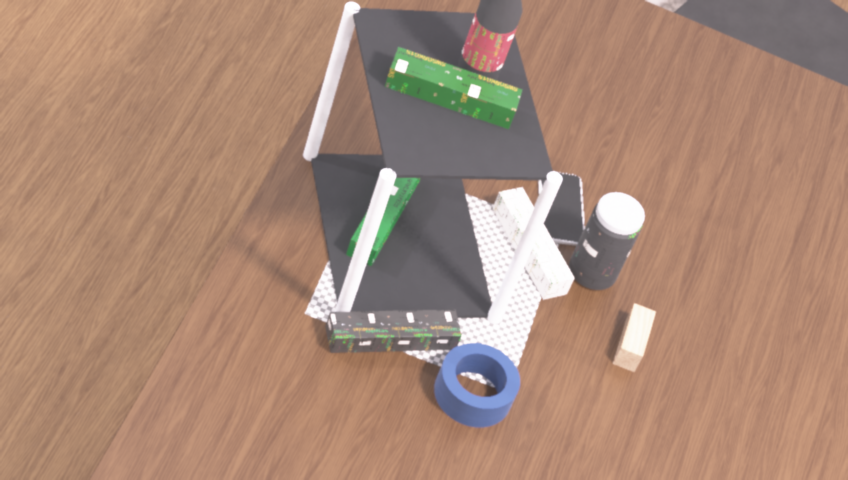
Give me the difference in range between pixel (834, 118) and the box located at (453, 88), the first being farther.

70 centimetres.

What's the distance to the jar located at (606, 241) from the camera position?

298 centimetres.

From the camera's point of view, is pixel (274, 446) or pixel (549, 125) farther away?

Pixel (549, 125).

How far into the scene is the phone located at (566, 211), counting from the camera?

315 centimetres.

the depth at pixel (474, 290)?

301 centimetres.

